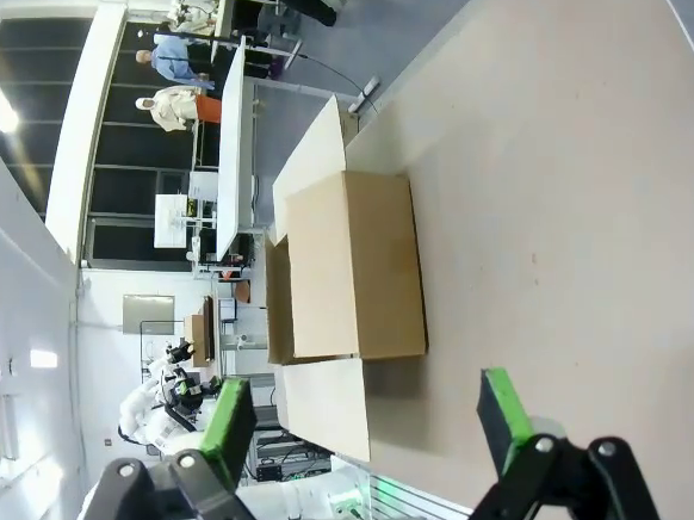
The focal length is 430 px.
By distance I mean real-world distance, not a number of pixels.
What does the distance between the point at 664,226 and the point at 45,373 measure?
4.54 metres

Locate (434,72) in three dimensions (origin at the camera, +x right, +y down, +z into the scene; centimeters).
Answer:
(11.9, -25.5, 54.0)

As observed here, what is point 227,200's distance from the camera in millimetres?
2180

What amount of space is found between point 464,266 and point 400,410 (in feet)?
0.81

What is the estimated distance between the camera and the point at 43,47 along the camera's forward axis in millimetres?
4133

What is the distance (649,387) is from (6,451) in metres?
3.58

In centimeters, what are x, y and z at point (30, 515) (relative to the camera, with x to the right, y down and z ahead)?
(-249.7, 201.3, 228.5)

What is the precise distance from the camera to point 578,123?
13.37 inches

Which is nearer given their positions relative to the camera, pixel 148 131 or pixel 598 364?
pixel 598 364

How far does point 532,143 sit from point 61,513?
458.1cm

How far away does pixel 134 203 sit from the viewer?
494.6 cm

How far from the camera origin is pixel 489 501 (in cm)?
7.7

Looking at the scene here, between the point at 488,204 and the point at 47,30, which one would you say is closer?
the point at 488,204

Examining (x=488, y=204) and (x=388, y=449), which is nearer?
(x=488, y=204)

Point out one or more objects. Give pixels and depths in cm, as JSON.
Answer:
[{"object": "box", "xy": [358, 264], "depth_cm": 52.9}]

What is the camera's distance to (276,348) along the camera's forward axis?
75.7cm

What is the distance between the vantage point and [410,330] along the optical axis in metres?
0.54

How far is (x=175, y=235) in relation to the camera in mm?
4986
